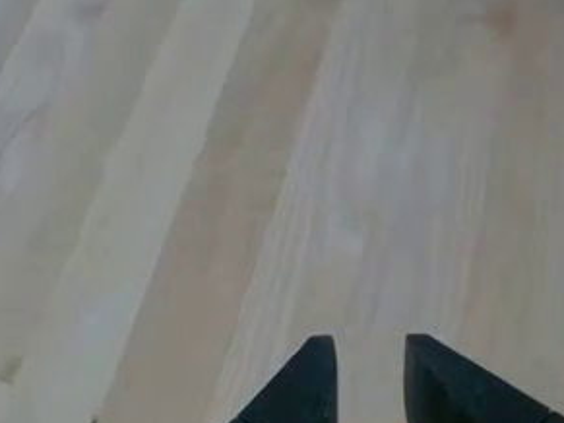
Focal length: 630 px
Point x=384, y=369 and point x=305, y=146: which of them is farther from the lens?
point x=305, y=146
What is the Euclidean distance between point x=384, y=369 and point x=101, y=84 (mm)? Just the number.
222
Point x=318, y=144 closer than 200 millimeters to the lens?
no
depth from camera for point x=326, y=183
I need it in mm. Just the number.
297
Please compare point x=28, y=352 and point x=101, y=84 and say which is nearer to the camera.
point x=28, y=352
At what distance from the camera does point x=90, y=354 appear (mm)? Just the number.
280
